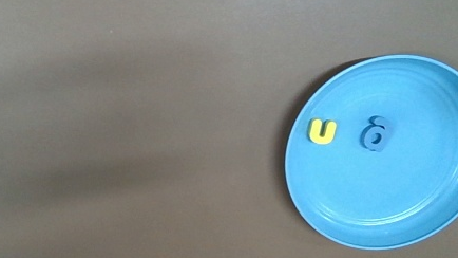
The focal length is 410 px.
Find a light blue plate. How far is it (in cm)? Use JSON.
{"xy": [422, 210], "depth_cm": 41.9}
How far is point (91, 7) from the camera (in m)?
0.377
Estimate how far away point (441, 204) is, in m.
0.412
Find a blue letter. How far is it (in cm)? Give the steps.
Position in the image: (374, 133)
Opposite edges: (367, 148), (385, 118)
Apparent span = sqrt((385 - 367)**2 + (148 - 118)**2) = 35 px
Real span ~ 3.4 cm
Depth = focal length * real span / apparent span = 410 * 3.4 / 35 = 39.8 cm
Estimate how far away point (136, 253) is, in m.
0.444
